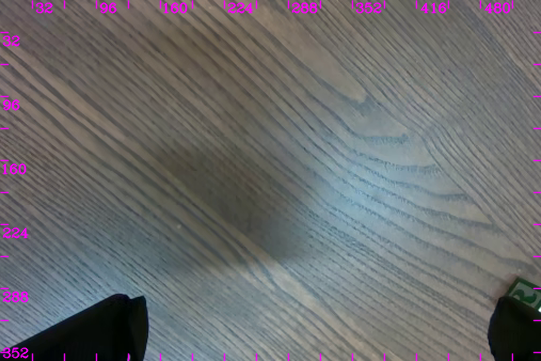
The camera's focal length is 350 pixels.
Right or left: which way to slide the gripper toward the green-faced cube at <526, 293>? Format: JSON {"result": "right"}
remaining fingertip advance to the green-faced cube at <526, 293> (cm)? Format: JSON {"result_cm": 12.2}
